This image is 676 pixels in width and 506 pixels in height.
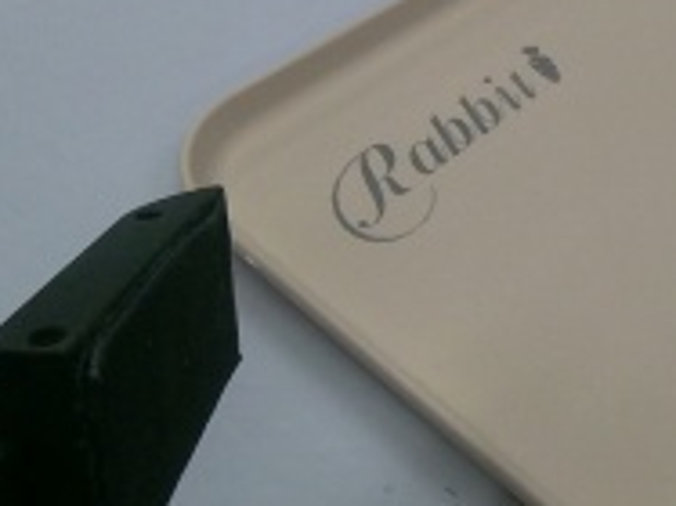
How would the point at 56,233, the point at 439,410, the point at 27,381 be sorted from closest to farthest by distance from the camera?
1. the point at 27,381
2. the point at 439,410
3. the point at 56,233

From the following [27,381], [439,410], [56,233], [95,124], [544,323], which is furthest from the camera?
[95,124]

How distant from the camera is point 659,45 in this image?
0.264 meters

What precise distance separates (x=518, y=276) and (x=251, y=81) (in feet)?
0.332

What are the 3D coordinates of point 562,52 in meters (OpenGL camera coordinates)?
(0.078, 0.070, -0.263)

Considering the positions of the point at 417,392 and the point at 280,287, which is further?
the point at 280,287

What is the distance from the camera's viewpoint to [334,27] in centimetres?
28.2

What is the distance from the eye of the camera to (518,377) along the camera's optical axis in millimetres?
188

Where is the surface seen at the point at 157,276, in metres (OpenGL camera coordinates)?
(-0.018, -0.002, -0.086)

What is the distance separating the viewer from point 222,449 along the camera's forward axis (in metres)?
0.185

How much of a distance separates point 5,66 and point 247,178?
104 millimetres

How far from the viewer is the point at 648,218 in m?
0.215

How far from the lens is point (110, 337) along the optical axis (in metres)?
0.076

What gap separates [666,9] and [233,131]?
168 millimetres

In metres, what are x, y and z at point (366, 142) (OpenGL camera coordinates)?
(0.009, 0.034, -0.240)

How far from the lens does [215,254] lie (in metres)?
0.100

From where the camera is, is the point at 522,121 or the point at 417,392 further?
the point at 522,121

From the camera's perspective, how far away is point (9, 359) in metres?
0.074

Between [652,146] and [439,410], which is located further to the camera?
[652,146]

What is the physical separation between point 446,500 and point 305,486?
3.1cm

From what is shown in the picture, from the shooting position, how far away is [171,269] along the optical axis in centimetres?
8.9

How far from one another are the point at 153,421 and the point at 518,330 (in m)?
0.128

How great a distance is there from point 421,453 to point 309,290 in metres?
0.048
